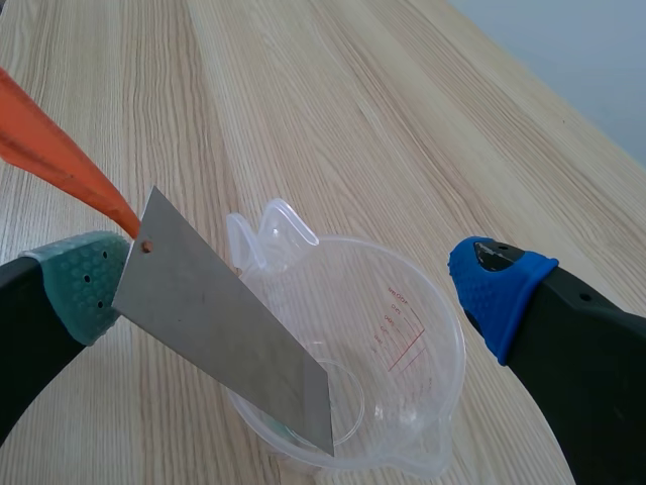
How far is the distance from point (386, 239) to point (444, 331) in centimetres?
13.7

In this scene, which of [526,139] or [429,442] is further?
[526,139]

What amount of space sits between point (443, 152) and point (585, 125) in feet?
0.606

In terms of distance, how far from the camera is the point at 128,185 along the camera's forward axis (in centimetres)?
30.0

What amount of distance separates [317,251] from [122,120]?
27.1 cm

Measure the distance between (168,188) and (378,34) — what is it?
35.8 cm

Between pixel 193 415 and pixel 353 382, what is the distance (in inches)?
3.43

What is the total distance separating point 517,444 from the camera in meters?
0.211

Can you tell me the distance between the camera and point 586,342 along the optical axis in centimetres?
7.1

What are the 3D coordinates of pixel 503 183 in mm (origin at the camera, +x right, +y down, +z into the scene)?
(153, -50, 346)

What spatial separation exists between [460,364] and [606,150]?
1.208 feet

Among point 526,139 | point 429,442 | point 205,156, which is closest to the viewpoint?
point 429,442

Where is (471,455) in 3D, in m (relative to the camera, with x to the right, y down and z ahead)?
(0.075, 0.113, 0.205)

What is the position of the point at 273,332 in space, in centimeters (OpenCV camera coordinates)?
(-2.4, 3.9, 16.8)

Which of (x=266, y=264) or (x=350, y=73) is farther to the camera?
(x=350, y=73)

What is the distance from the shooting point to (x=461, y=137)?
38.3 centimetres

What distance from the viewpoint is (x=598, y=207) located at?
0.338 meters

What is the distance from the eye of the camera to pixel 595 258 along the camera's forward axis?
0.988 ft

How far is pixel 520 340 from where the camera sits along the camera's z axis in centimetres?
9.1

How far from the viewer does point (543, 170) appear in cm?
36.4

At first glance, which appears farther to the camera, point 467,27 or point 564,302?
point 467,27

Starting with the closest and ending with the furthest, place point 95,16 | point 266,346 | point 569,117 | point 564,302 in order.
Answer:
point 564,302
point 266,346
point 569,117
point 95,16

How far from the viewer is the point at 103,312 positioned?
0.320ft
